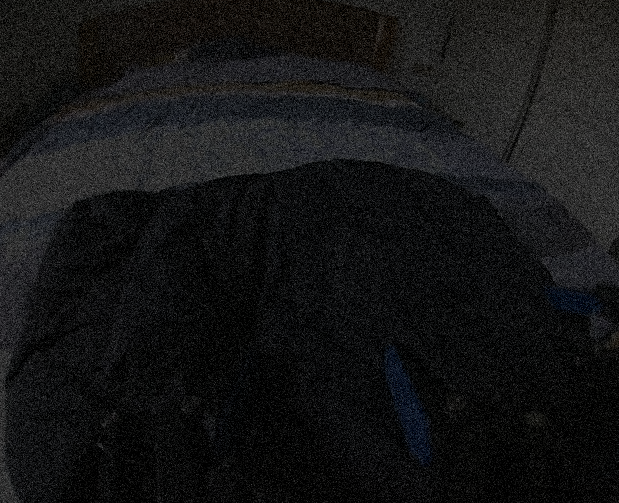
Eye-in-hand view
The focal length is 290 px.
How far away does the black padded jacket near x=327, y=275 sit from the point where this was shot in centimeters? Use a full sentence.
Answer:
From where the picture was taken, the black padded jacket near x=327, y=275 is about 16.0 cm away.
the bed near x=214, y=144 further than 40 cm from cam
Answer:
yes
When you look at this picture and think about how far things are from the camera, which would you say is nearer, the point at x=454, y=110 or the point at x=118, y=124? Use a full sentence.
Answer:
The point at x=454, y=110 and the point at x=118, y=124 differ in depth, and the closer of them is the point at x=118, y=124.
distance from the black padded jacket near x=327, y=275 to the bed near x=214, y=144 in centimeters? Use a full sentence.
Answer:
The black padded jacket near x=327, y=275 and the bed near x=214, y=144 sit about 45.1 cm from each other.
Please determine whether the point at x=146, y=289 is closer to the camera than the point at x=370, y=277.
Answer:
yes
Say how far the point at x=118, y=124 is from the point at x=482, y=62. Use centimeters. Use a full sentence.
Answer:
The segment joining the point at x=118, y=124 and the point at x=482, y=62 has a length of 196.8 cm.
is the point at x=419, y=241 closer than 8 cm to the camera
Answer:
no
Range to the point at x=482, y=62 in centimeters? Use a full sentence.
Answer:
The estimated depth of the point at x=482, y=62 from the camera is 130.9 cm.
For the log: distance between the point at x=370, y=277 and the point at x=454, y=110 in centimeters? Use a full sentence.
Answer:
Between the point at x=370, y=277 and the point at x=454, y=110, the distance is 207.6 cm.
